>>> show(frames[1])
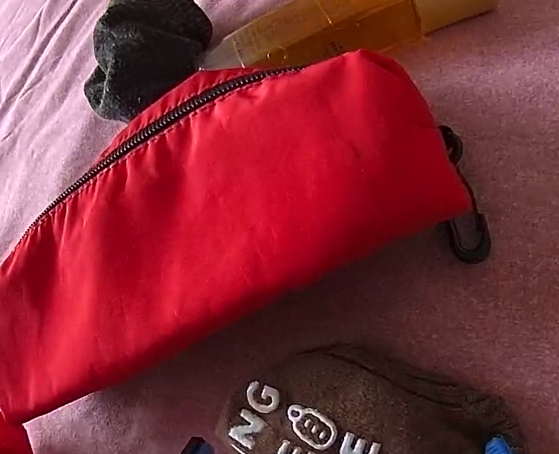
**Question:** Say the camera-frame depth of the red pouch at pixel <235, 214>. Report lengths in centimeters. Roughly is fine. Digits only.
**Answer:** 12

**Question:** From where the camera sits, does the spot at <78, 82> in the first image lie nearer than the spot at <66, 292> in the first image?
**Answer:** no

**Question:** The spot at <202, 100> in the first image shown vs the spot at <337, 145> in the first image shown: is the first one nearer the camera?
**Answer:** no

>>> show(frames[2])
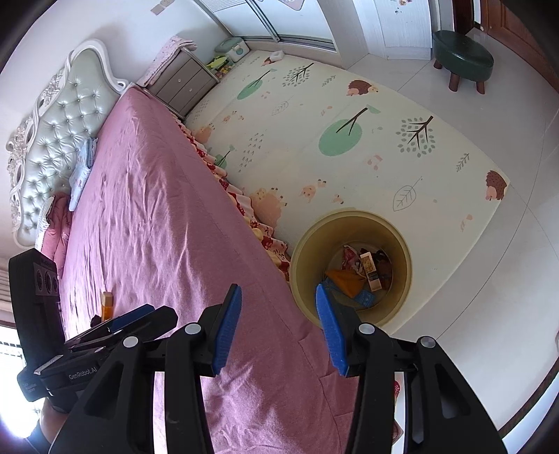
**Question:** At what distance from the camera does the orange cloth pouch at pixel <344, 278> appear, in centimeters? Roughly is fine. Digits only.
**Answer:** 63

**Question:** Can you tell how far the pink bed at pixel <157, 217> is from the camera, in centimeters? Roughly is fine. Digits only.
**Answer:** 39

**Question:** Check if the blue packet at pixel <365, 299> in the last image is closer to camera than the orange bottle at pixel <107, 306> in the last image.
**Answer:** no

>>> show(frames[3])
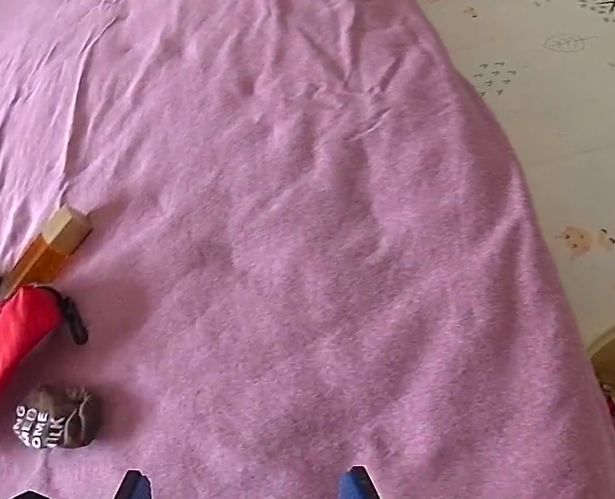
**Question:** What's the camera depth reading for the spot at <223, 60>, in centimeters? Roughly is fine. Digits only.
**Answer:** 44

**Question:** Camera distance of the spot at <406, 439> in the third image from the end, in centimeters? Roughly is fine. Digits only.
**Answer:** 10

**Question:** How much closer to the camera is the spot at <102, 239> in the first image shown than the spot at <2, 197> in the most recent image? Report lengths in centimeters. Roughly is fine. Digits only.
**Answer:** 37

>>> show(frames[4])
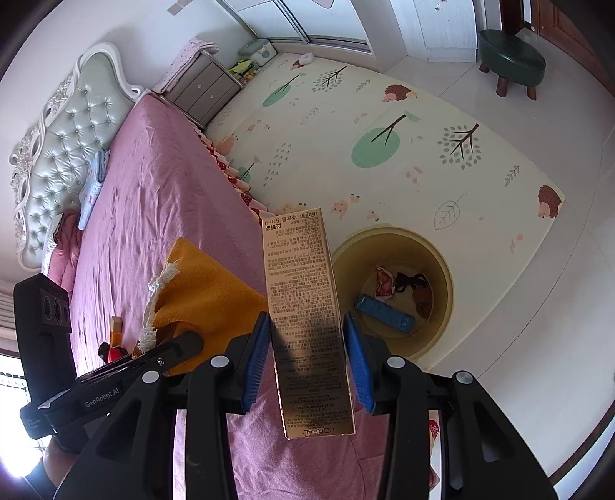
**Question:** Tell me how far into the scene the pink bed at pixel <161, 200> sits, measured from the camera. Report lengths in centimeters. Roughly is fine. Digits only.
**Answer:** 45

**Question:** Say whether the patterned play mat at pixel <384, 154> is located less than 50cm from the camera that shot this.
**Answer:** no

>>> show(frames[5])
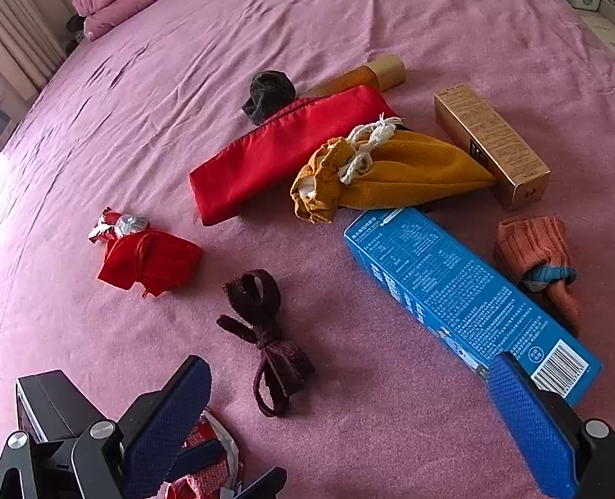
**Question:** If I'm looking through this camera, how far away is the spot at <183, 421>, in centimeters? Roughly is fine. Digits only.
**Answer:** 9

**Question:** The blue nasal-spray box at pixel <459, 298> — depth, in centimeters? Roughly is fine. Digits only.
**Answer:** 18

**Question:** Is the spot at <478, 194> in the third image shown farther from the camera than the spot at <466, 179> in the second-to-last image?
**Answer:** no

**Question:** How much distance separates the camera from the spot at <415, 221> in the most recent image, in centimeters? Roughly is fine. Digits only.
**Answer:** 21

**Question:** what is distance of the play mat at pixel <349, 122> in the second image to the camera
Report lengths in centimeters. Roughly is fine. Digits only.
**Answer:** 81

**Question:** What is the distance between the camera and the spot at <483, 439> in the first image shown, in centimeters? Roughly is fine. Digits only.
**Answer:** 10

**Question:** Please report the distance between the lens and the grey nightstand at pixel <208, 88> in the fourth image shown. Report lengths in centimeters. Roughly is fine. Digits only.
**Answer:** 121

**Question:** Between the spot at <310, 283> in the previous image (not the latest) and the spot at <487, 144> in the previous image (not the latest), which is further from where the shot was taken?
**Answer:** spot at <487, 144> in the previous image (not the latest)

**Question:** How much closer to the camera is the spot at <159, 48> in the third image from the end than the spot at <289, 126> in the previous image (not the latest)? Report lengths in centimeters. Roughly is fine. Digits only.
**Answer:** 53

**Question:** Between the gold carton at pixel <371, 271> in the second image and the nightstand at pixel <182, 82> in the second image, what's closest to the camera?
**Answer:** gold carton

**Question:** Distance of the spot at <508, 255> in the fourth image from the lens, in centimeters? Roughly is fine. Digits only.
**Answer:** 53

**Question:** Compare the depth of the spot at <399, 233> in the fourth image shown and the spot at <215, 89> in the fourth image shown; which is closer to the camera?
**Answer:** spot at <399, 233> in the fourth image shown

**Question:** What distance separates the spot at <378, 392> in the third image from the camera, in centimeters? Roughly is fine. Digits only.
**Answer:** 26

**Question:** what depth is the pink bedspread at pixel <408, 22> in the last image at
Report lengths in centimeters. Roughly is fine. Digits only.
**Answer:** 41

